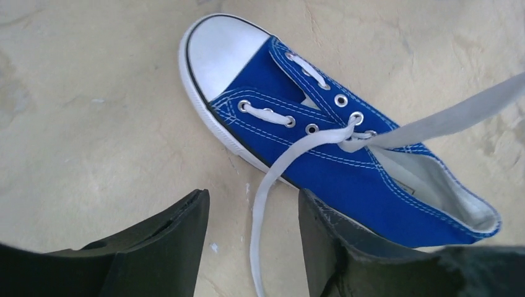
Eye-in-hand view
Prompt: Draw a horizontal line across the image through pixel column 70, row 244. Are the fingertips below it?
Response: no

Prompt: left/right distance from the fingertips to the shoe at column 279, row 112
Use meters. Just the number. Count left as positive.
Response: -0.017

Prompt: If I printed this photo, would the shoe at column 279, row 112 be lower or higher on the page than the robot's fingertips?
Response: higher

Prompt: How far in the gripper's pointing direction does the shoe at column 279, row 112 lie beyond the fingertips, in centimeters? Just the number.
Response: 6.7

